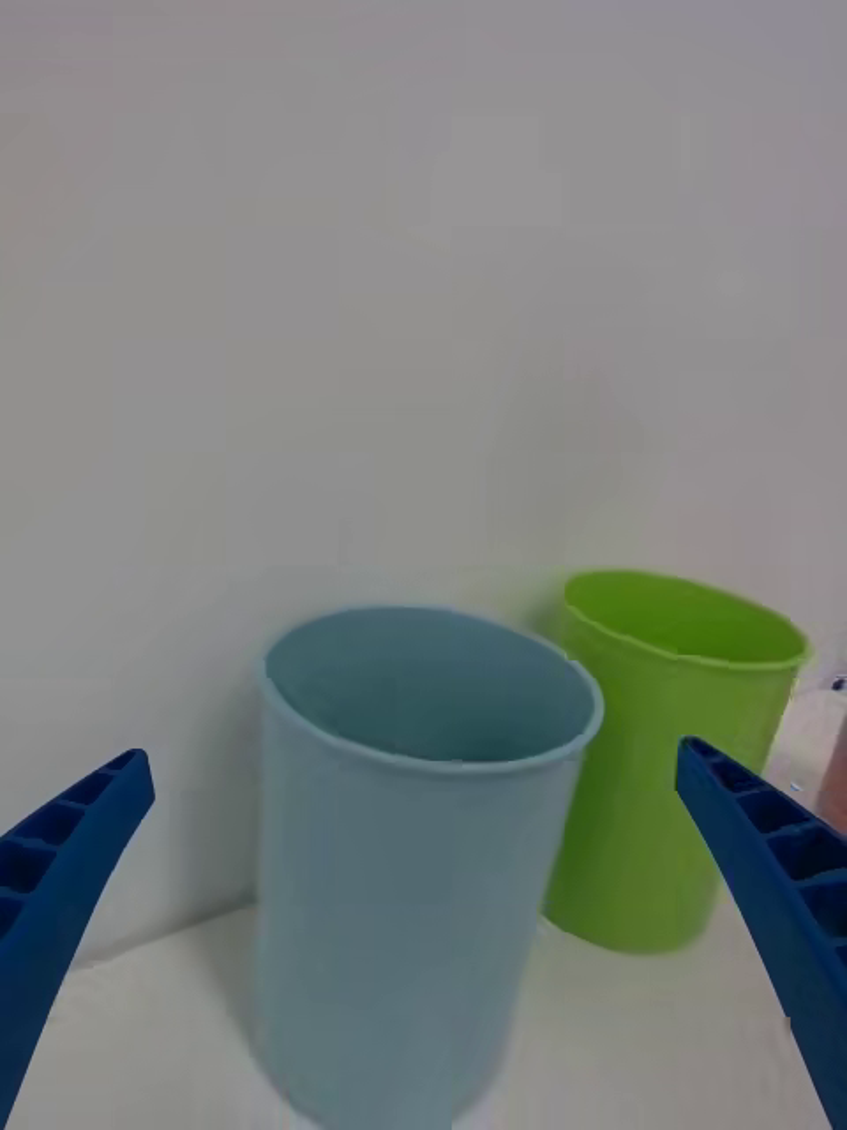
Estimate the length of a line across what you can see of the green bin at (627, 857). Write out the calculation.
Actual size ≈ 27.0 cm
Edge pixels: (569, 931), (700, 584)
Size in the image = √((700 − 569)² + (931 − 584)²) = 371 px
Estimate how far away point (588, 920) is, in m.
0.468
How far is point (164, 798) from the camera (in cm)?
40.8
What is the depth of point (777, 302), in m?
0.570
